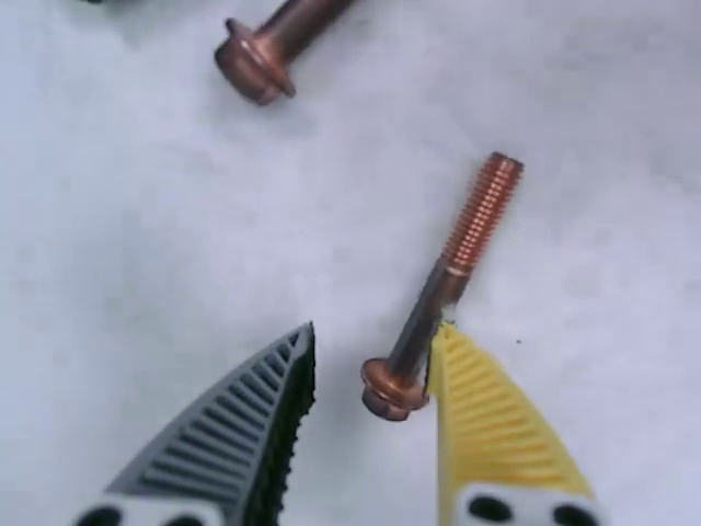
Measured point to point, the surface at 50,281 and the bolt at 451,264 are 0.113 meters apart.
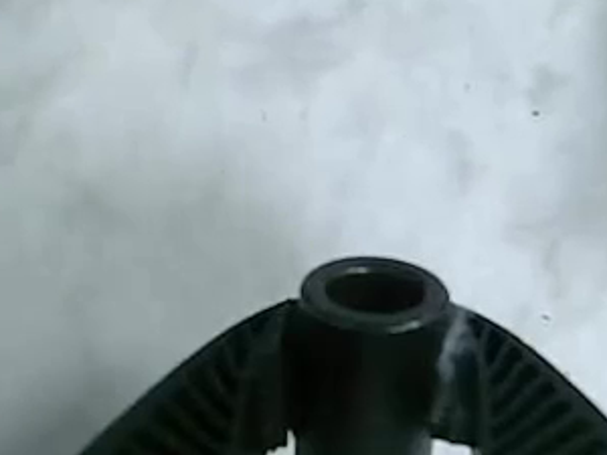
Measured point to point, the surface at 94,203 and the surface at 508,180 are 0.071 meters apart.
